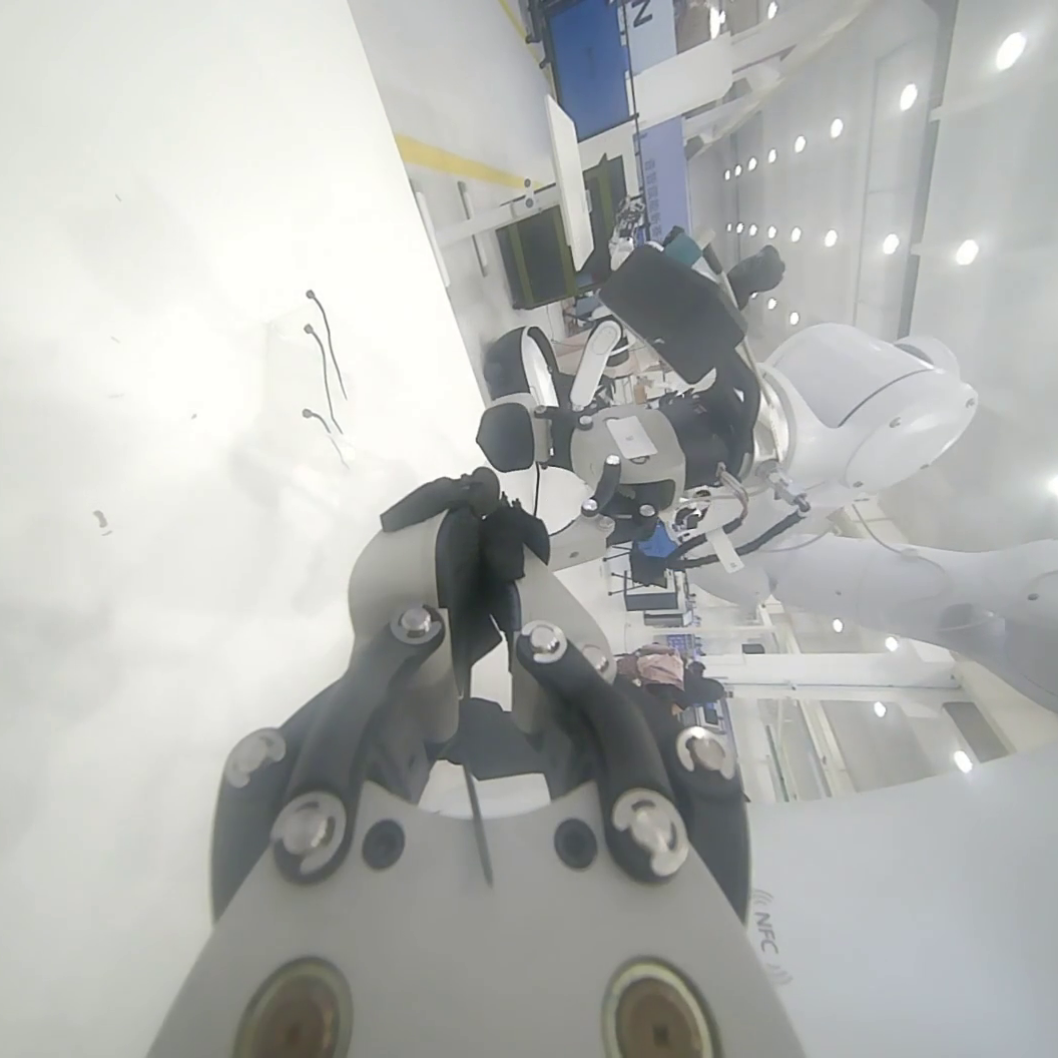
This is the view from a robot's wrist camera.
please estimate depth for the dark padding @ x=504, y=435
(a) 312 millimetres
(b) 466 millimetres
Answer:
(a)
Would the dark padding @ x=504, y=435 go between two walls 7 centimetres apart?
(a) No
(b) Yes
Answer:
(b)
